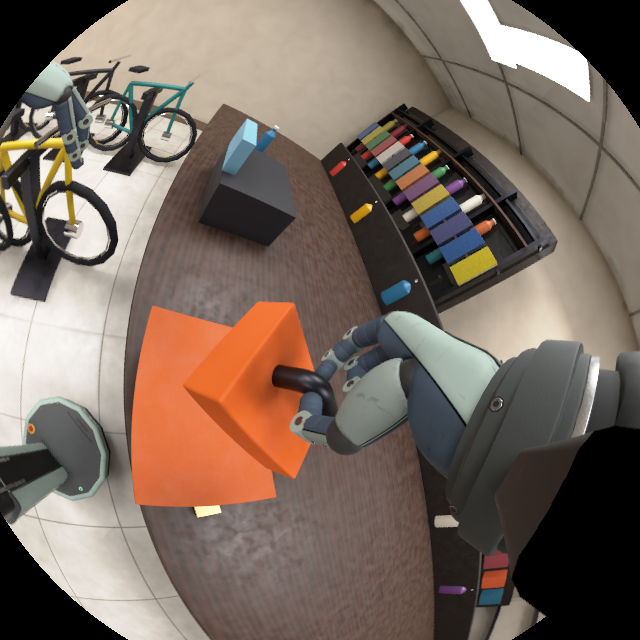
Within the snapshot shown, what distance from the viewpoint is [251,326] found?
14.7cm

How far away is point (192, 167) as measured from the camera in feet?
2.324

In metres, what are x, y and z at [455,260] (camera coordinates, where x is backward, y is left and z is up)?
(-1.734, -1.228, 0.539)

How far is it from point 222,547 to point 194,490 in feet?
1.017

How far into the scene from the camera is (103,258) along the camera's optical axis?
918 mm

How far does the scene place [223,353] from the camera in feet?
0.419

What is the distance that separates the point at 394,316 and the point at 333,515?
752mm

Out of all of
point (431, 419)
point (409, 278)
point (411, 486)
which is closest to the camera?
point (431, 419)

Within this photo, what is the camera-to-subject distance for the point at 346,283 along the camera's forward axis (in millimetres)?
1169

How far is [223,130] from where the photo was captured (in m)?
1.001

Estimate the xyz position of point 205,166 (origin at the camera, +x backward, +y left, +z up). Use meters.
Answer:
(-0.768, 0.524, 0.703)

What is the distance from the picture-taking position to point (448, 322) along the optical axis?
250.8 cm

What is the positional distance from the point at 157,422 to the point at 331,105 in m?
4.369

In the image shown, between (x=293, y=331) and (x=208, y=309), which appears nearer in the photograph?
(x=293, y=331)

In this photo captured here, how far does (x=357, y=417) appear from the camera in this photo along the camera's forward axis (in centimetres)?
7.8

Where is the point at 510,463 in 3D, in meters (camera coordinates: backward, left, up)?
(-0.025, -0.035, -0.027)

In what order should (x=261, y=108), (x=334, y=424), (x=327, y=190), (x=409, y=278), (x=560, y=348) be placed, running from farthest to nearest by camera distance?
(x=261, y=108), (x=327, y=190), (x=409, y=278), (x=334, y=424), (x=560, y=348)

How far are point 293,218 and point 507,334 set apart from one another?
8.509ft

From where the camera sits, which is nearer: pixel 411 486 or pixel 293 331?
pixel 293 331

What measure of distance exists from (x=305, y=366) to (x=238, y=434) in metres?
0.080

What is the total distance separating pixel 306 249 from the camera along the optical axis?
3.403 feet

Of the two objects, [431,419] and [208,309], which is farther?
[208,309]

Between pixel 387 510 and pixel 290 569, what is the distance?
0.509 meters
